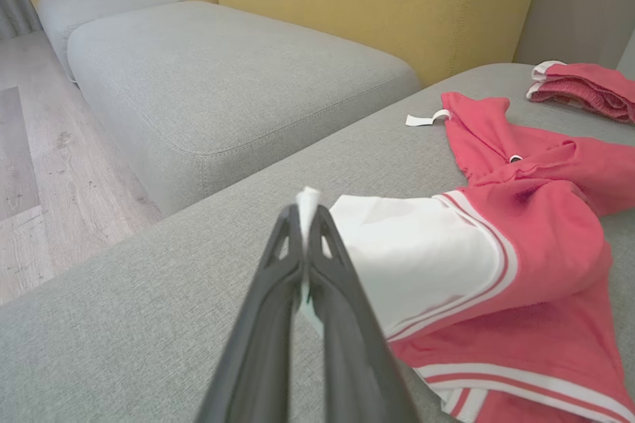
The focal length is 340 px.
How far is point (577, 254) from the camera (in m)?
0.177
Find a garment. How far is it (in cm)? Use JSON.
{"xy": [588, 86], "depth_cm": 40.9}
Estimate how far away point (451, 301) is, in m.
0.135
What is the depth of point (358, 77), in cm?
64.1
